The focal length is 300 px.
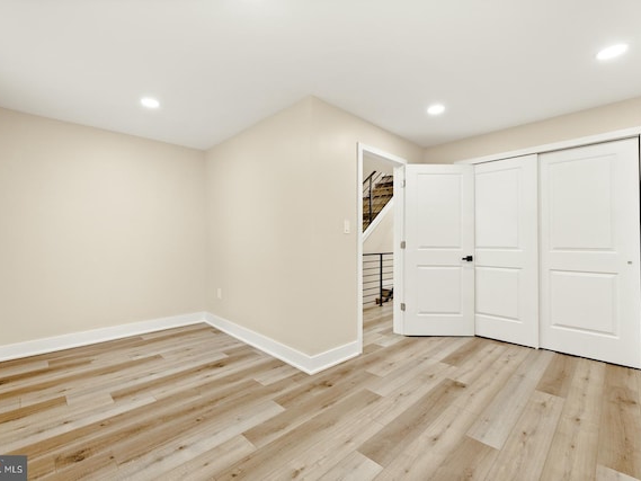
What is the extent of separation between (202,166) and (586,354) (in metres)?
4.96

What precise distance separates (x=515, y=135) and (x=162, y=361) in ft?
14.4

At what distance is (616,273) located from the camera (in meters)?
2.89

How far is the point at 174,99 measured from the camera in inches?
108

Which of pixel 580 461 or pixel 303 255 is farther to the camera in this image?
pixel 303 255

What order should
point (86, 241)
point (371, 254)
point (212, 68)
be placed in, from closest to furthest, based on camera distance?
point (212, 68), point (86, 241), point (371, 254)

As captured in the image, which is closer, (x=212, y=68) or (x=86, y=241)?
(x=212, y=68)

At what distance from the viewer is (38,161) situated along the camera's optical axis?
2.98m

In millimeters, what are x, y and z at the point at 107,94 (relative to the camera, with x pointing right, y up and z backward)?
(-1899, 1301, -2601)

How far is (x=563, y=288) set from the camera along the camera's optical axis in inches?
125

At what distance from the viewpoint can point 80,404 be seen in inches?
79.9

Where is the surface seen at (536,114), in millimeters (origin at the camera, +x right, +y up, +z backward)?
(2179, 1276, -3127)

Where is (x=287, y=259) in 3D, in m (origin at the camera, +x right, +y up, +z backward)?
(-0.32, -0.18, -2.87)

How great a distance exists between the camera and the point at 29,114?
2927 millimetres

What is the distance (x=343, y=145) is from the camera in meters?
2.96

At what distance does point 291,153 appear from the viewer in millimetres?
2851

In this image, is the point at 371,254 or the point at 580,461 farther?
the point at 371,254

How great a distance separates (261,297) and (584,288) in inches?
127

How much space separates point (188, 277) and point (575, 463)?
408 cm

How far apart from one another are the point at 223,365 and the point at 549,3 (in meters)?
3.42

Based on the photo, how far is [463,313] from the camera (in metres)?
3.65

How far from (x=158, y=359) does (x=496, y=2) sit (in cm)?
370

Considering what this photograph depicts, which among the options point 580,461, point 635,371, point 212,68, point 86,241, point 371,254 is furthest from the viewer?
point 371,254
